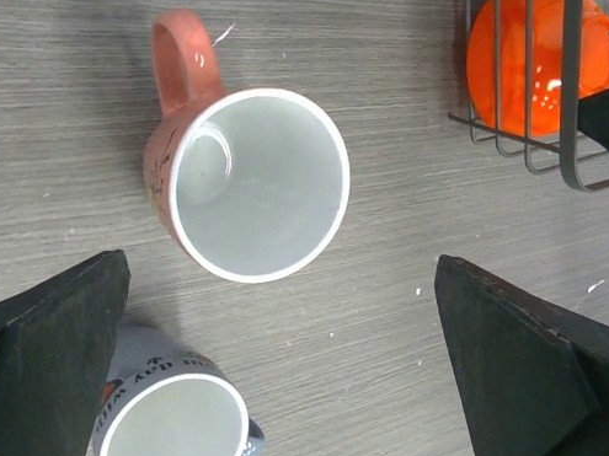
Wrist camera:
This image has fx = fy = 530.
Please identify whether the small grey-white mug at (179, 432) or the orange bowl at (602, 35) is farther from the gripper's fingertips. The orange bowl
Is the pinkish mug at (247, 170) located left of the jaws in this frame? Yep
Toward the pinkish mug at (247, 170), does the small grey-white mug at (179, 432) need to move up or down in the image? Up
Would the fingertips end up beyond the pinkish mug at (247, 170) if the gripper moved forward exactly 0.07 m? Nope
